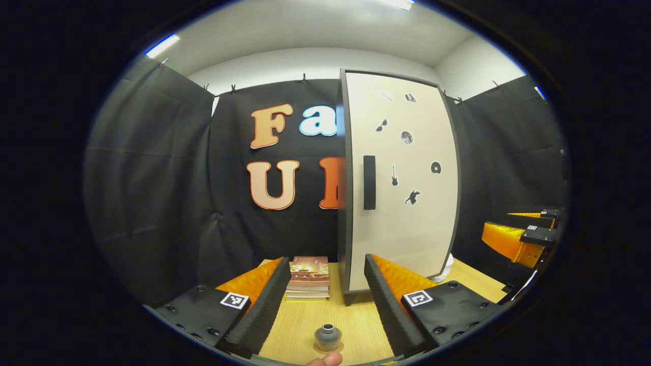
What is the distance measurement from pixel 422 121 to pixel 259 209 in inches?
37.56

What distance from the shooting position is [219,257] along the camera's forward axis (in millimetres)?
773

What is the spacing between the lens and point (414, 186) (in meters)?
0.39

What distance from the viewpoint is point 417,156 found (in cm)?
39.0

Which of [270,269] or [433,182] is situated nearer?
[270,269]

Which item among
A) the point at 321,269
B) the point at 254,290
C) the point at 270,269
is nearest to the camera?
the point at 254,290

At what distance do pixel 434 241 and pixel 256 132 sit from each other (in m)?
1.10

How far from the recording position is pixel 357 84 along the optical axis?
0.40 m

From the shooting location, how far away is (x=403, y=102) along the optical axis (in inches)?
15.25

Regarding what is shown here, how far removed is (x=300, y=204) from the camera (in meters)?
0.91

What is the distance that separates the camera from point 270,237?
92.3 cm

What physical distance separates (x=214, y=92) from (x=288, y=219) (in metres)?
1.29

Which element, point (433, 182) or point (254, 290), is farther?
point (433, 182)

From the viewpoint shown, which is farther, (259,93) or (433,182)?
(259,93)

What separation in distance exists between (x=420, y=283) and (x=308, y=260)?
691 millimetres

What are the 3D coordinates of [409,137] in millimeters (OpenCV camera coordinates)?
(238, -149, 390)

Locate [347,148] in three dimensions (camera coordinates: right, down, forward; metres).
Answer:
(0.061, -0.105, 0.405)

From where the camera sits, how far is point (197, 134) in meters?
0.75

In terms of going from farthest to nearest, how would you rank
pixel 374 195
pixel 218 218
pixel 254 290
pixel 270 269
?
pixel 218 218 > pixel 374 195 > pixel 270 269 > pixel 254 290

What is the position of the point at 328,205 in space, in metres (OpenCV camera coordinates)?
(0.026, 0.127, 0.886)

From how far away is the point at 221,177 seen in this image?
2.878ft

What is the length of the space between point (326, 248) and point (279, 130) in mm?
858

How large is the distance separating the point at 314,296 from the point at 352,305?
159 mm
